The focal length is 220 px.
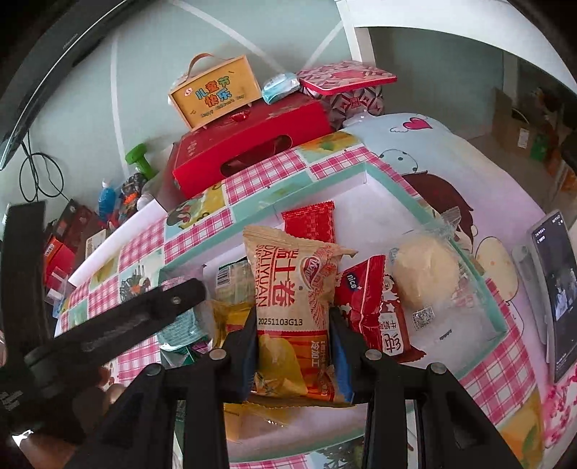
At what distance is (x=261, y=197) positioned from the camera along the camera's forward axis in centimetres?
29.6

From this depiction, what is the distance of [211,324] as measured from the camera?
170 millimetres

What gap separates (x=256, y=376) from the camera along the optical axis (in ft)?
0.312

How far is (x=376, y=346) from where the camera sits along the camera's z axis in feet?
0.382

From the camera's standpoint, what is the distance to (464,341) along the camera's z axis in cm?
12.9

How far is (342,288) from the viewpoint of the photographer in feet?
0.421

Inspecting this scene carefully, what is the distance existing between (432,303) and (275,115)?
0.418 meters

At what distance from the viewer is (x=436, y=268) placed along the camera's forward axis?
0.134 metres

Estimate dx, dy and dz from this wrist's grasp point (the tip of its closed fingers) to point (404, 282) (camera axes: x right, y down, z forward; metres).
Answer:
(0.080, -0.016, 0.016)

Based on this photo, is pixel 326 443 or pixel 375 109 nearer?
pixel 326 443

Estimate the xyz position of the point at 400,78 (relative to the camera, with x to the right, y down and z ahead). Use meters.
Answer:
(0.395, -0.647, 0.546)

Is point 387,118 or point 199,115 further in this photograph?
point 199,115

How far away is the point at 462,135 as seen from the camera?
81.7cm

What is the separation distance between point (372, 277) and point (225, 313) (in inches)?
4.96

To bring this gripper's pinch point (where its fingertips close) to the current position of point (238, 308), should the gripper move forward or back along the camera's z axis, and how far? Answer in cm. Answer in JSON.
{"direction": "forward", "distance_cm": 5.1}

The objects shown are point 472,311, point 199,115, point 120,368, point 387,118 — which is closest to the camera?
point 472,311

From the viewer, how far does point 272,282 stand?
0.358 feet

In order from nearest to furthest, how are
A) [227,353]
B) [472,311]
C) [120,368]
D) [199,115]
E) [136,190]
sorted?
[227,353] < [472,311] < [120,368] < [199,115] < [136,190]

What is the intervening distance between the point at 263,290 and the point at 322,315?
0.032m

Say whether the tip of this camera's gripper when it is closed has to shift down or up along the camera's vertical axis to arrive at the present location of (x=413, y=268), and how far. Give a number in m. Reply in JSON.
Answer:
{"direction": "up", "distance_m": 0.027}

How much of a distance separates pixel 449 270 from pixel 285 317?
0.395 ft

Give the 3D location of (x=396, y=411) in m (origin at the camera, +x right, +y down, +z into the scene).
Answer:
(0.031, 0.046, 0.048)

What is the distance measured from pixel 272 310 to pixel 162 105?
2.169 ft

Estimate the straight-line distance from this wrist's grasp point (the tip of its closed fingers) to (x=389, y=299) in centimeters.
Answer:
7.2

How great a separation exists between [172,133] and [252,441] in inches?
28.26

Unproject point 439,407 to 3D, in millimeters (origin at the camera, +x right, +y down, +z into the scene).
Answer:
(47, 49, 46)

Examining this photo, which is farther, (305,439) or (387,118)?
(387,118)
